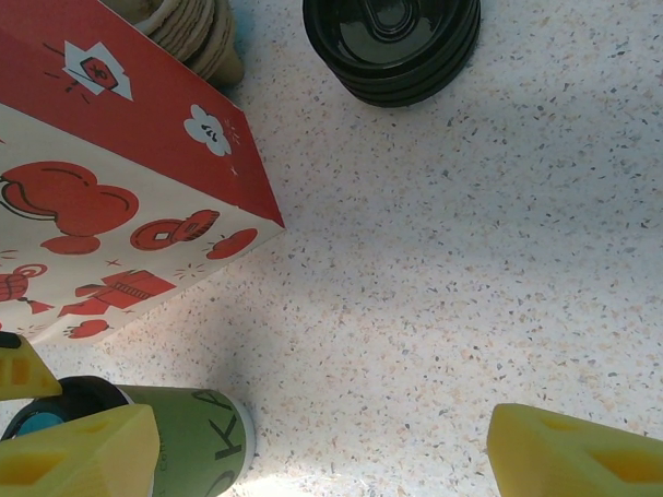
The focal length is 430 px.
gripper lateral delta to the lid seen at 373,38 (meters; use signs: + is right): 0.030
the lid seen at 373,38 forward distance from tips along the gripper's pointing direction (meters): 0.204
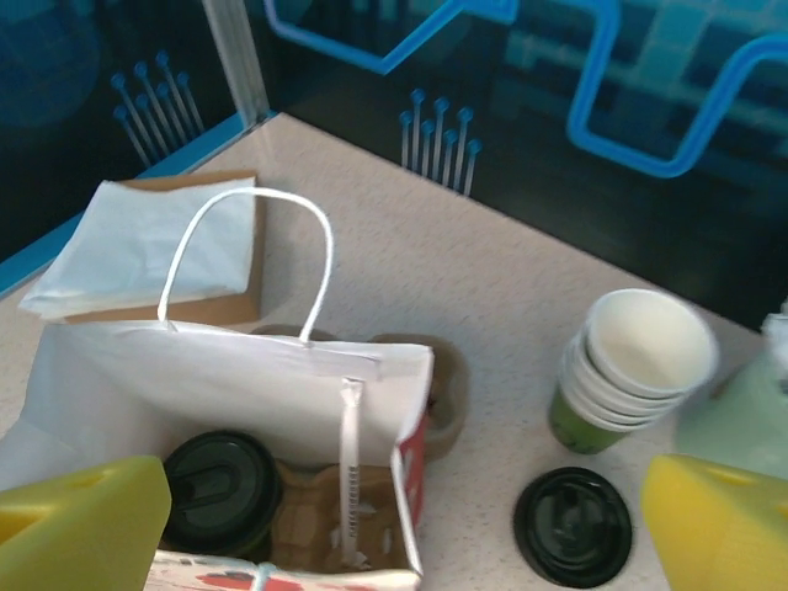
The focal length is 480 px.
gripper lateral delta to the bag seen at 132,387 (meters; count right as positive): -0.180
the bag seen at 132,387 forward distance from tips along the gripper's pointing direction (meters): 0.194
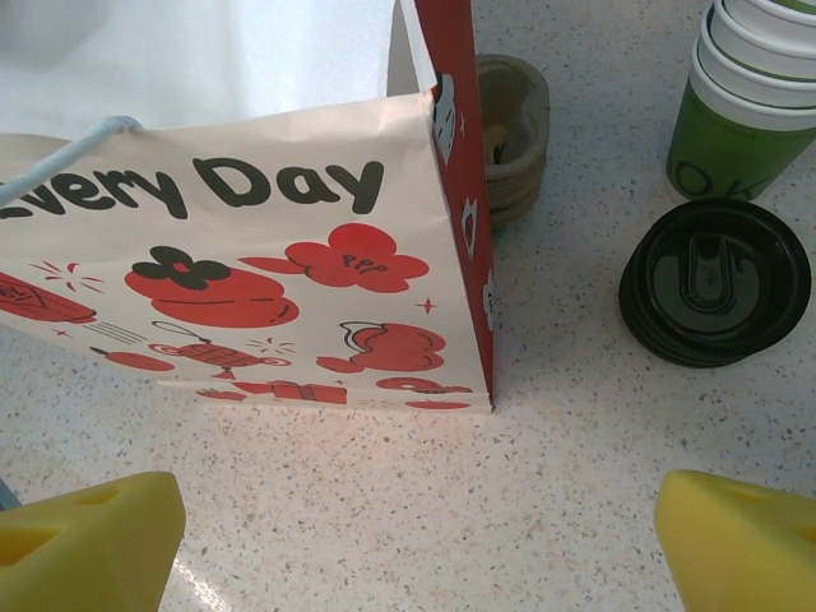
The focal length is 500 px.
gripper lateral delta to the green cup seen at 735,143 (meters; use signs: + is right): 0.183
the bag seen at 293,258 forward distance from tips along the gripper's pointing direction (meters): 0.067
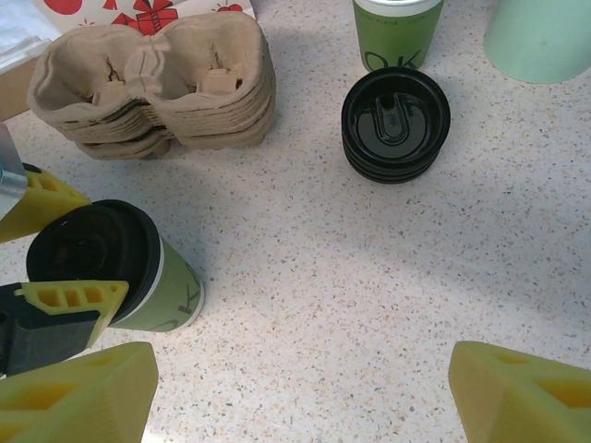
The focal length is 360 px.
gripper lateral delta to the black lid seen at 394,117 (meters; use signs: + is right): 0.084
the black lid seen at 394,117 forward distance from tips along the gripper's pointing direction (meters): 0.259
